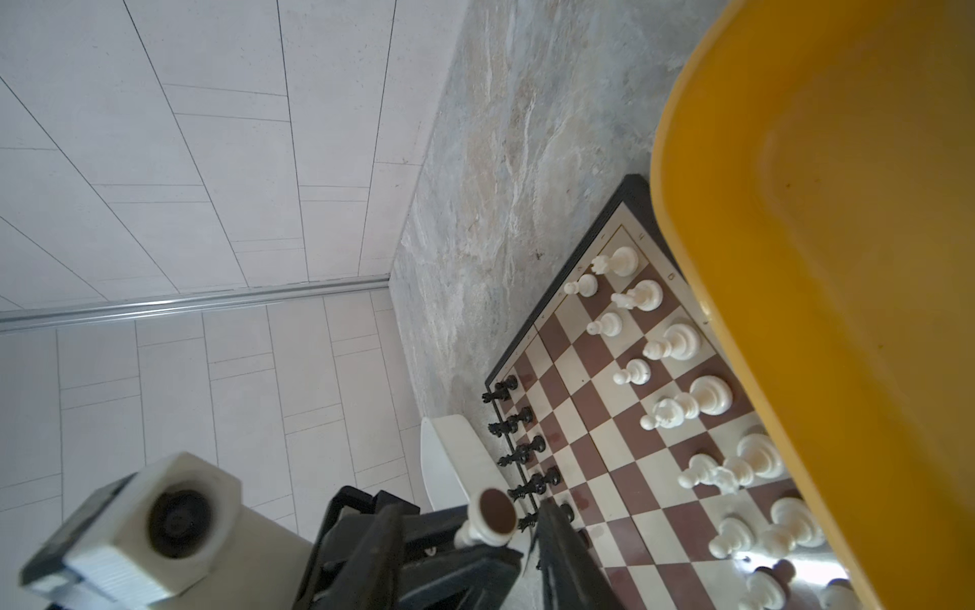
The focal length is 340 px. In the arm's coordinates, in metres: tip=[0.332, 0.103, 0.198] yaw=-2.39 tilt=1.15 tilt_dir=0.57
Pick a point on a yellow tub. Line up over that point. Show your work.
Yellow tub: at (814, 166)
Where the gripper would land: (783, 396)
Gap right in the image: about -0.018 m (as if seen from straight overhead; perspective puts the point's pixel right of the landing spot)
Gap up in the image: about 0.096 m
Image right, in the arm's axes = (cos(yaw), sin(yaw)) = (cos(-2.39), sin(-2.39)) = (-0.731, -0.683)
Image up, in the arm's axes = (-sin(yaw), cos(yaw)) = (0.683, -0.731)
Move = gap right * image right + gap up * image up = -0.018 * (-0.731, -0.683) + 0.096 * (0.683, -0.731) = (0.079, -0.058) m
New position = tip + move = (0.332, 0.103) + (0.079, -0.058) = (0.411, 0.045) m
Length of the move = sqrt(0.079^2 + (-0.058)^2) = 0.098 m
Already lined up (within 0.02 m)? 0.098 >= 0.02, so no
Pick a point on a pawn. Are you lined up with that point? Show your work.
Pawn: at (635, 375)
Where the gripper would land: (783, 396)
Gap right in the image: about -0.074 m
Gap up in the image: about -0.019 m (as if seen from straight overhead; perspective puts the point's pixel above the landing spot)
Image right, in the arm's axes = (cos(yaw), sin(yaw)) = (cos(-2.39), sin(-2.39)) = (-0.731, -0.683)
Image up, in the arm's axes = (-sin(yaw), cos(yaw)) = (0.683, -0.731)
Move = gap right * image right + gap up * image up = -0.074 * (-0.731, -0.683) + (-0.019) * (0.683, -0.731) = (0.041, 0.064) m
New position = tip + move = (0.332, 0.103) + (0.041, 0.064) = (0.373, 0.167) m
Length of the move = sqrt(0.041^2 + 0.064^2) = 0.076 m
Lined up (within 0.02 m)? 0.076 >= 0.02, so no
